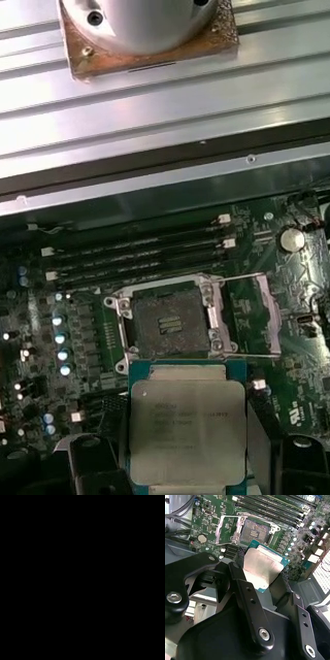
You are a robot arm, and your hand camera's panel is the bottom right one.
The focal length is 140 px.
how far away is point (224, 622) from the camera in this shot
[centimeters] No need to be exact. 7 centimeters
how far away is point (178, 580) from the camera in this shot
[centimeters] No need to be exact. 7 centimeters
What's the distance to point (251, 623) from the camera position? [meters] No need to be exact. 0.06 meters
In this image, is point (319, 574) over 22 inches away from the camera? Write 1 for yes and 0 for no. 0
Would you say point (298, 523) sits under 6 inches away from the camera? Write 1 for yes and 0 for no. 0
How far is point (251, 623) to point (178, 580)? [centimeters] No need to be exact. 4 centimeters
